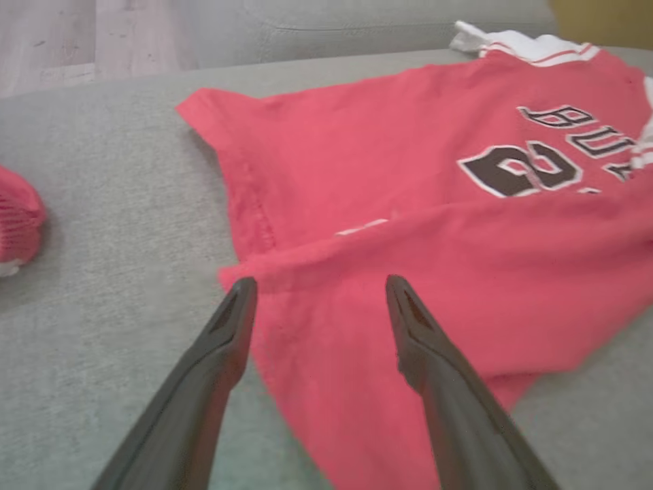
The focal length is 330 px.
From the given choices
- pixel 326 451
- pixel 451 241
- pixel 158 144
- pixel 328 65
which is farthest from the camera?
pixel 328 65

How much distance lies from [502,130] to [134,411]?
0.255 meters

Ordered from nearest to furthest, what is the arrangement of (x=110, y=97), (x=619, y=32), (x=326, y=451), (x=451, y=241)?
(x=326, y=451) → (x=451, y=241) → (x=110, y=97) → (x=619, y=32)

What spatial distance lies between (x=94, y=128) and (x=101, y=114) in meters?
0.017

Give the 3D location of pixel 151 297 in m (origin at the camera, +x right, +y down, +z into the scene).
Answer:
(-0.075, 0.022, 0.139)

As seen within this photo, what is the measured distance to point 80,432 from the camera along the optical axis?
109mm

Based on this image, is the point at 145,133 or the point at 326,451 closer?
the point at 326,451

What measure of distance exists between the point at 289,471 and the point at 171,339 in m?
0.067

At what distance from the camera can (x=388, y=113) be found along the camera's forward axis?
22.5 cm

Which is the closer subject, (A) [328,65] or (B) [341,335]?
(B) [341,335]

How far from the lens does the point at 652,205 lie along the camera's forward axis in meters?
0.194

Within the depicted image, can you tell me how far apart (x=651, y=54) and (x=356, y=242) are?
54.5 centimetres

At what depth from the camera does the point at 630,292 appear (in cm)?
16.0

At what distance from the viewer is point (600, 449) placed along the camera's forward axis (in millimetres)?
128

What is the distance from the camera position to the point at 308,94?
8.94 inches

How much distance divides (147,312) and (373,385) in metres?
0.096

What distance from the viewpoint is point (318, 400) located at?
11.8 cm

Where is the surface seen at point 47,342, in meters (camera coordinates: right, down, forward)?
(-0.110, 0.038, 0.123)

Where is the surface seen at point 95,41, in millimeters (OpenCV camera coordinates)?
(-674, -597, 949)

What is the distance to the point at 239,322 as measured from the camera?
0.281ft

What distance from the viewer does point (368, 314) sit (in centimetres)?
13.9

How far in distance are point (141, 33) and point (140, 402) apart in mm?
1231

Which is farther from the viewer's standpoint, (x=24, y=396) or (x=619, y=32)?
(x=619, y=32)
